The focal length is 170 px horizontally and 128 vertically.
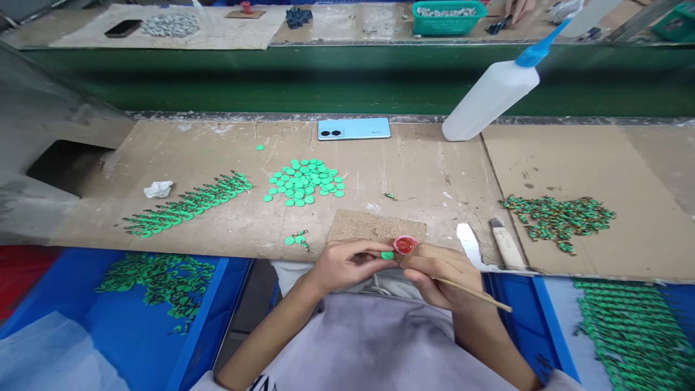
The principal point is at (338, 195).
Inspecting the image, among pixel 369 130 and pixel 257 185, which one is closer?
pixel 257 185

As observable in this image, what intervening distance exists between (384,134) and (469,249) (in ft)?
1.103

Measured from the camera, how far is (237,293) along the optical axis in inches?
18.19

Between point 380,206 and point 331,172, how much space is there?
133 millimetres

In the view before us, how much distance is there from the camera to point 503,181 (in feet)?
1.103

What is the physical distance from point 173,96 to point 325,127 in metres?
0.428

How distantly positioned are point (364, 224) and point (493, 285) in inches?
18.80

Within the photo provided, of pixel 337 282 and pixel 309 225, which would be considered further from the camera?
pixel 309 225

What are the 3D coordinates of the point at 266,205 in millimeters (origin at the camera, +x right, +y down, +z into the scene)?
(-140, 26, 335)

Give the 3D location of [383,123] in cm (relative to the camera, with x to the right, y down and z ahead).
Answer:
(10.2, -21.7, 39.2)

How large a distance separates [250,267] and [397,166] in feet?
1.754

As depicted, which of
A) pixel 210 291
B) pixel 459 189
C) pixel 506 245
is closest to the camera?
pixel 506 245

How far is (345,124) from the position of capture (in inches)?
15.54

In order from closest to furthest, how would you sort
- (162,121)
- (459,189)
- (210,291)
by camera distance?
(459,189) → (210,291) → (162,121)

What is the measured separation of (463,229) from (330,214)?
0.238m

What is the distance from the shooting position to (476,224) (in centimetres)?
30.5

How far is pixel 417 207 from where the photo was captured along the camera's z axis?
322 mm

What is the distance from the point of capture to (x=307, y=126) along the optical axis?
0.408 metres

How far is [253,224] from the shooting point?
0.321 meters

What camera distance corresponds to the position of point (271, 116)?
16.65 inches

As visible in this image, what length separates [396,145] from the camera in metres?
0.378

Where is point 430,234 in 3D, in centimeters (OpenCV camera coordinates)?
(16.2, 8.9, 30.0)

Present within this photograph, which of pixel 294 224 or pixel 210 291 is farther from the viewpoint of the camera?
pixel 210 291
